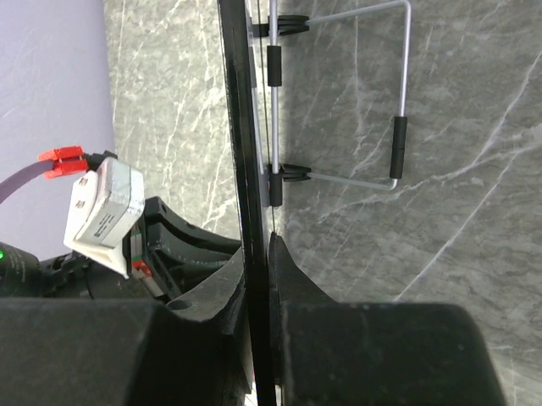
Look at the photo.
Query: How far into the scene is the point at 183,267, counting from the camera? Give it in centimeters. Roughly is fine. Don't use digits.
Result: twenty-six centimetres
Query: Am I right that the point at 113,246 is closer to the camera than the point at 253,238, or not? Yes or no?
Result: no
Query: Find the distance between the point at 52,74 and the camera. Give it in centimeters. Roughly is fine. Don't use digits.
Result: sixty-four centimetres
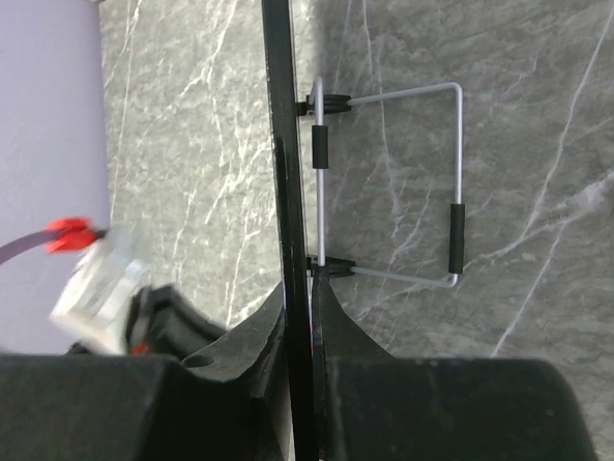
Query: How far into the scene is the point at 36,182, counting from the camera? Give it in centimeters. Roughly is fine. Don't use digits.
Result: sixty-nine centimetres
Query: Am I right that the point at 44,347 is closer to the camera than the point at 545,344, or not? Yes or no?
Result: no
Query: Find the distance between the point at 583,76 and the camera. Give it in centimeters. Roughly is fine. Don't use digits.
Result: twenty-four centimetres
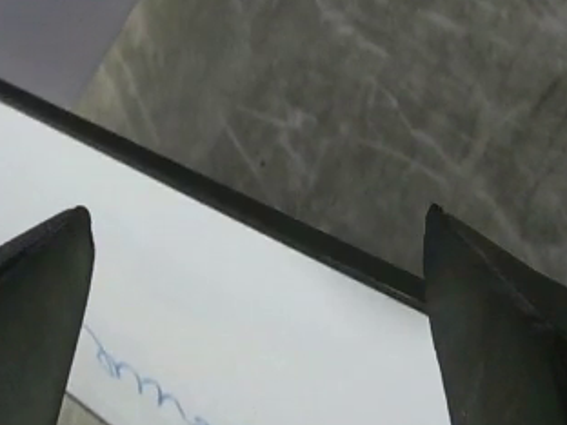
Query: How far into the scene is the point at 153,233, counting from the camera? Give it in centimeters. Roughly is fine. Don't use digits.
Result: twenty-three centimetres
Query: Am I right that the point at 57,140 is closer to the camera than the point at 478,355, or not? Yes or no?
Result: no
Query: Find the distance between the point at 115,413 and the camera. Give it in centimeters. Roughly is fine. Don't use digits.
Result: forty-four centimetres
